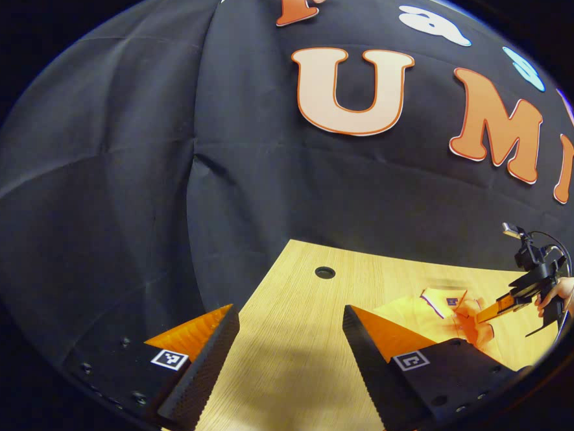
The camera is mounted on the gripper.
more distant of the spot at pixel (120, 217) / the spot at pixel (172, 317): The spot at pixel (172, 317)
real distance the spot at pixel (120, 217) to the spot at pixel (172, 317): 17.0 inches
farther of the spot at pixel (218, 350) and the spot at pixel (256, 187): The spot at pixel (256, 187)
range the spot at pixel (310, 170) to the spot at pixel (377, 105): 9.9 inches
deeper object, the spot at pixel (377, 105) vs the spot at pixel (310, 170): The spot at pixel (310, 170)
